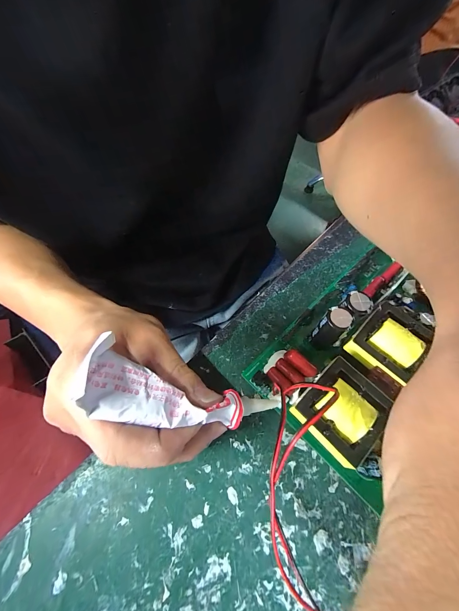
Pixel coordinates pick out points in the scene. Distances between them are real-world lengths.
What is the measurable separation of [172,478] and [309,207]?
1374mm

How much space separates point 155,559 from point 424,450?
15.9cm

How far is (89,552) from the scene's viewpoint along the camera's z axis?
141 mm

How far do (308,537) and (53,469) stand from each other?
0.626 metres

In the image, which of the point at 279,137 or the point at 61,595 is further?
the point at 279,137

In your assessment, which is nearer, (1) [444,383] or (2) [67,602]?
(1) [444,383]

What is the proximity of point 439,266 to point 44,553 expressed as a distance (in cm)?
23.9

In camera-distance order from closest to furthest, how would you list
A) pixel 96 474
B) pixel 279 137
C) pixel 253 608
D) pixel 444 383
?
pixel 444 383 → pixel 253 608 → pixel 96 474 → pixel 279 137

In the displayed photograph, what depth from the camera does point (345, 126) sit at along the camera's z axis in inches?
8.25

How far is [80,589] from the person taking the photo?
0.134m

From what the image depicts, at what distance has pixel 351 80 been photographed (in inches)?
6.93

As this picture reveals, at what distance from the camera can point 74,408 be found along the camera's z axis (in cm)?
12.2

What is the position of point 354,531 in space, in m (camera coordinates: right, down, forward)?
(0.072, 0.131, 0.146)

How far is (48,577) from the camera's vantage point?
0.444ft

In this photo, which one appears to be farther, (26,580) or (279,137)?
(279,137)

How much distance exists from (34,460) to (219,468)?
63.6 centimetres

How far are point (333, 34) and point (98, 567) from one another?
1.132 feet

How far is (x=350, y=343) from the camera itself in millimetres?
172

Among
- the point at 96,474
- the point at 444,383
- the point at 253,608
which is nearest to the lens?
the point at 444,383

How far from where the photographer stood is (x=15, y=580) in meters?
0.135

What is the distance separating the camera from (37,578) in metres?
0.135

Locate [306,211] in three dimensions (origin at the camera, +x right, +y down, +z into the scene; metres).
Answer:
(0.390, -0.480, 1.287)

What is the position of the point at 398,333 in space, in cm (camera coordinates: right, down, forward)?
(11.2, 1.9, 16.7)
